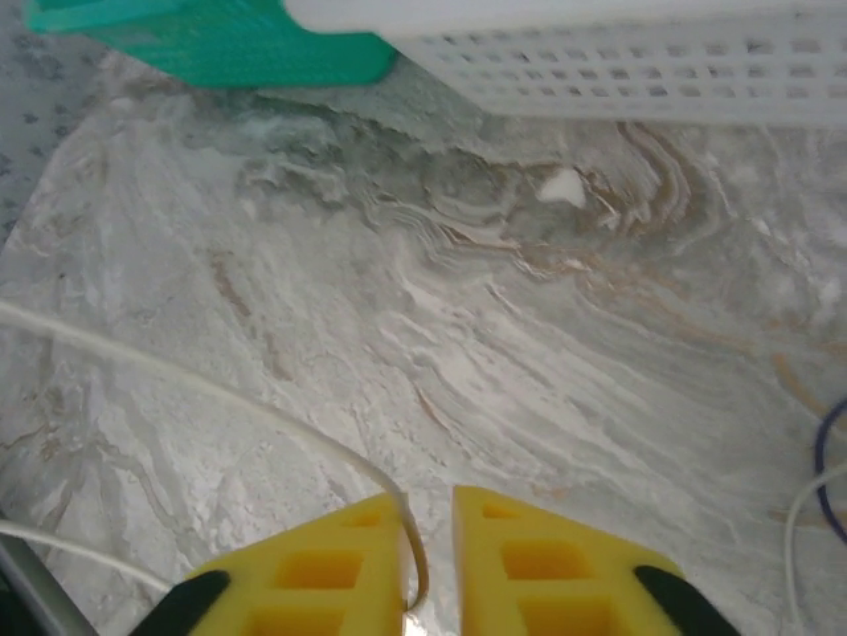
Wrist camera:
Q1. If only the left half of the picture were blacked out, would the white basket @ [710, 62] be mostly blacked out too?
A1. No

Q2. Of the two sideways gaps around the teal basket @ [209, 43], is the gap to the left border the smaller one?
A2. Yes

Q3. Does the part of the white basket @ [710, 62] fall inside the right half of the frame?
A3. Yes

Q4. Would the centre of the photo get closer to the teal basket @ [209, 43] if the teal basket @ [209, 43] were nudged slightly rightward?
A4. Yes

